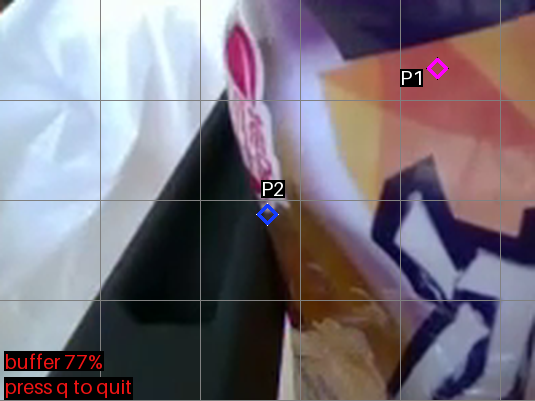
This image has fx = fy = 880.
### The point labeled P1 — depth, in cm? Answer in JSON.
{"answer_cm": 6.3}

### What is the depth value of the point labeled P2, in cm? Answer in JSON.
{"answer_cm": 8.8}

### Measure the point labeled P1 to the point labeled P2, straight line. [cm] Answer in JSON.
{"answer_cm": 3.0}

